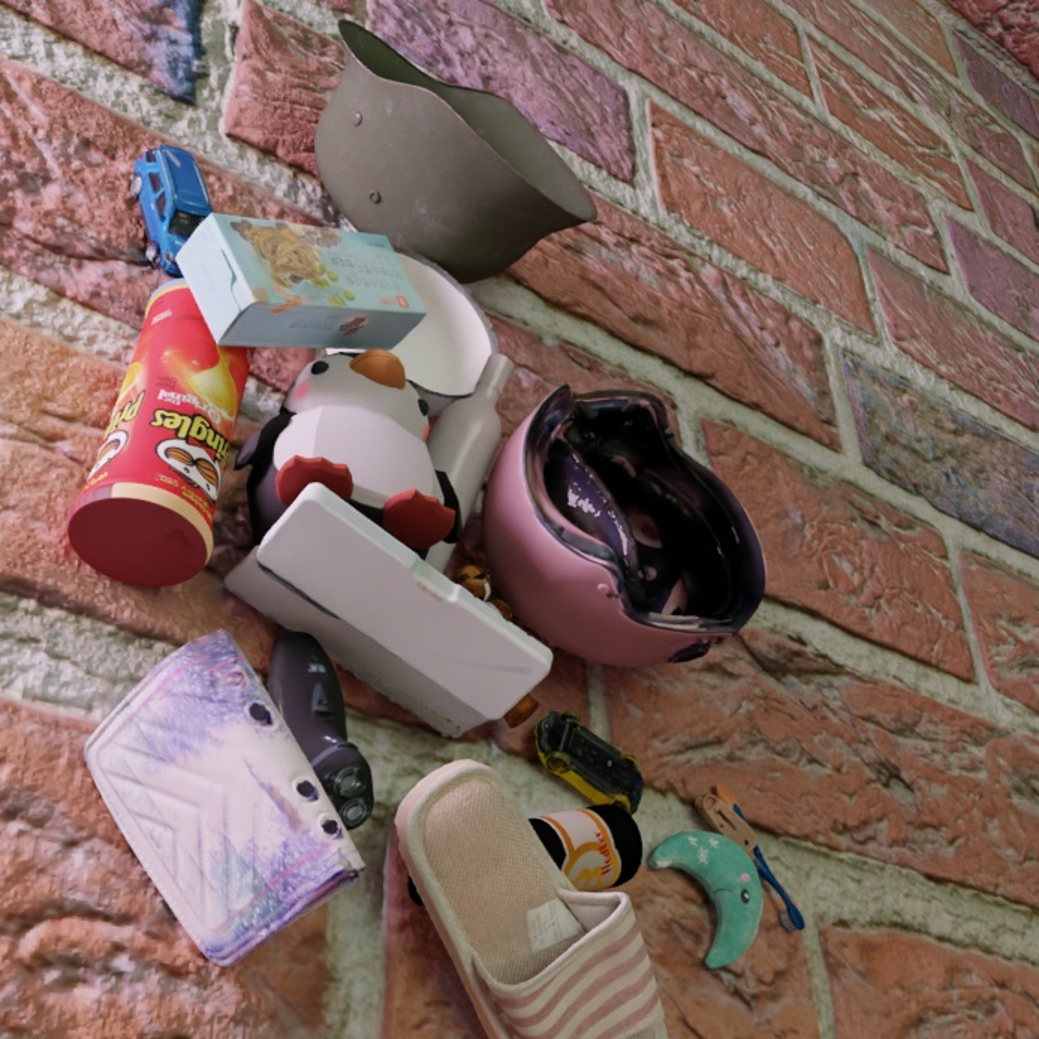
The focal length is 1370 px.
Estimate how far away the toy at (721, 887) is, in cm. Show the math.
Endpoints: (672, 834), (742, 955)
Actual size ≈ 10.8 cm
Size in the image = √((742 - 672)² + (955 - 834)²) = 140 px
Depth = focal length × actual size / size in the image = 1370 × 10.8 / 140 = 105.7 cm
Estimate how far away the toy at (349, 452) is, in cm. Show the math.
Endpoints: (247, 499), (459, 499)
Actual size ≈ 15.0 cm
Size in the image = 459 - 247 = 212 px
Depth = focal length × actual size / size in the image = 1370 × 15.0 / 212 = 96.9 cm
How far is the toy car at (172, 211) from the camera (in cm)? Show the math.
Endpoints: (154, 147), (181, 276)
Actual size ≈ 10.1 cm
Size in the image = √((181 - 154)² + (276 - 147)²) = 132 px
Depth = focal length × actual size / size in the image = 1370 × 10.1 / 132 = 104.8 cm
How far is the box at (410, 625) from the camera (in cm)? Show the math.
Endpoints: (268, 529), (514, 706)
Actual size ≈ 19.9 cm
Size in the image = √((514 - 268)² + (706 - 529)²) = 303 px
Depth = focal length × actual size / size in the image = 1370 × 19.9 / 303 = 90.0 cm
